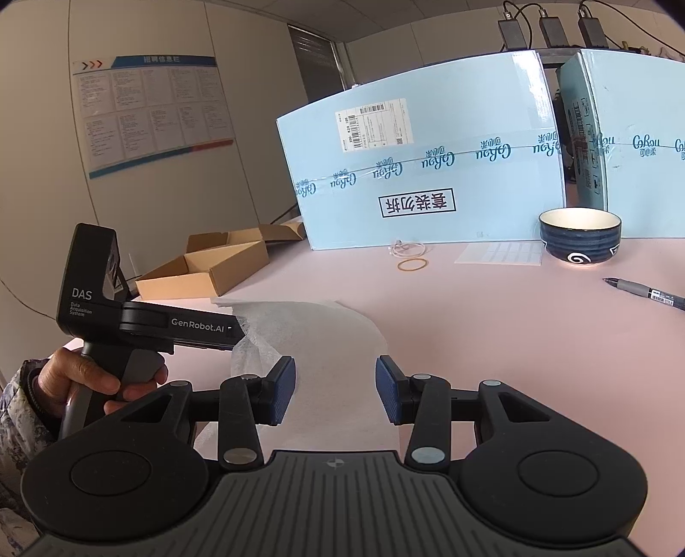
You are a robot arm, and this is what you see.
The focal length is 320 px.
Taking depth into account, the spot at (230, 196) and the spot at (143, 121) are eighty-six centimetres apart.
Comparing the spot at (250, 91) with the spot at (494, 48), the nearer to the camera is the spot at (250, 91).
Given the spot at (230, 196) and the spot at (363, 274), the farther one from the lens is the spot at (230, 196).
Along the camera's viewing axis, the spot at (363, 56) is three hundred fifty-seven centimetres out.
